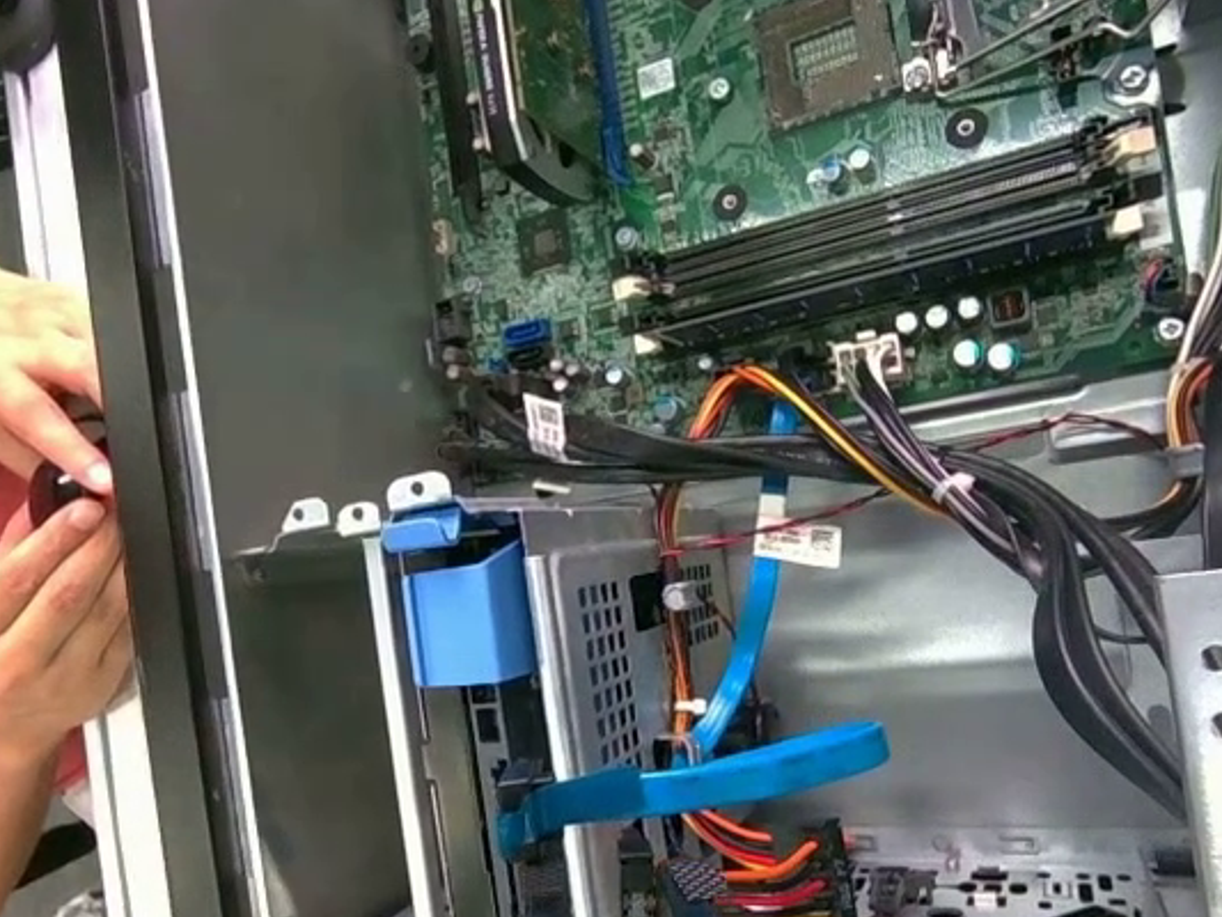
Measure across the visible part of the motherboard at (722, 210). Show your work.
Physical span ≈ 25.2 cm
Edges: (434, 210), (1168, 210)
Apparent span = 1168 − 434 = 734 px
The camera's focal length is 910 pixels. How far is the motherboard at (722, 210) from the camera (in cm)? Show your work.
Distance = focal length × physical span ÷ apparent span = 910 × 25.2 ÷ 734 = 31.2 cm
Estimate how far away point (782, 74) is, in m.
0.300
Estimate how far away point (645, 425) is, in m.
0.328
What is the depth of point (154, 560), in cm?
22.3
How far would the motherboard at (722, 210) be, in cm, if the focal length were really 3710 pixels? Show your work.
Distance = focal length × physical span ÷ apparent span = 3710 × 25.2 ÷ 734 = 127.4 cm
